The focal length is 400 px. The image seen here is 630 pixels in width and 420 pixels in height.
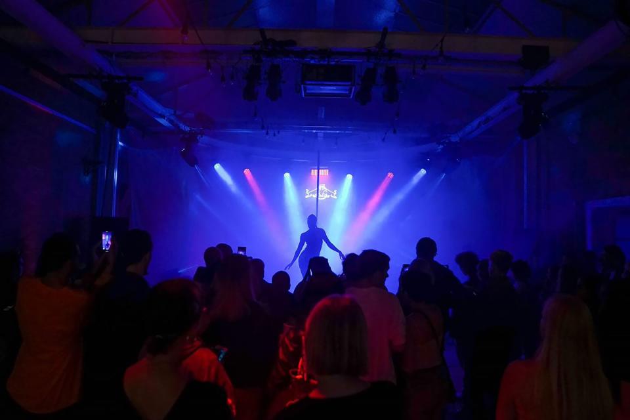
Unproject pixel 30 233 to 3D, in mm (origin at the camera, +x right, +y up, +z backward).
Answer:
(-3576, -301, -4984)

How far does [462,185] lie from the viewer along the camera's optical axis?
34.7 feet

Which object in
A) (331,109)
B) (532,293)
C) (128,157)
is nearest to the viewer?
(532,293)

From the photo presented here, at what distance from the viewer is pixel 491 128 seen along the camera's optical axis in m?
8.60

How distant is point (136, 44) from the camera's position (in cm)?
466

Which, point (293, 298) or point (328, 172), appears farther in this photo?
point (328, 172)

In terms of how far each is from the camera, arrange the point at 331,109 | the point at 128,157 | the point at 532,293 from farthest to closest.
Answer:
1. the point at 331,109
2. the point at 128,157
3. the point at 532,293

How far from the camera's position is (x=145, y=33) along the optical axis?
4672mm

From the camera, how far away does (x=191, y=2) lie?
233 inches

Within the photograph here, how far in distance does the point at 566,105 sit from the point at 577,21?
1672 millimetres

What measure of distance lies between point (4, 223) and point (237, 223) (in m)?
8.16

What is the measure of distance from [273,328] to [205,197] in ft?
33.1

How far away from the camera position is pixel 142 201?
27.0 ft

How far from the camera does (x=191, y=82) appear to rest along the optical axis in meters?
7.91

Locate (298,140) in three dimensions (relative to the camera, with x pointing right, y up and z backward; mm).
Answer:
(-518, 2142, -12266)

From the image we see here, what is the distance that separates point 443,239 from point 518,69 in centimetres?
648

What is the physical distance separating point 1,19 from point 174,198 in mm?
5721

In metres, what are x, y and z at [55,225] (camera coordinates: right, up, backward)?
(-3.64, -0.22, -5.55)

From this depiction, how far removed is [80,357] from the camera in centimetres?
220

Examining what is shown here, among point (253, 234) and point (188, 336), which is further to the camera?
point (253, 234)

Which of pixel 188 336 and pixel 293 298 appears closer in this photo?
pixel 188 336

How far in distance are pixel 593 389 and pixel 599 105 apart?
5.47m

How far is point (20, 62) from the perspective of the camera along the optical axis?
15.4 feet
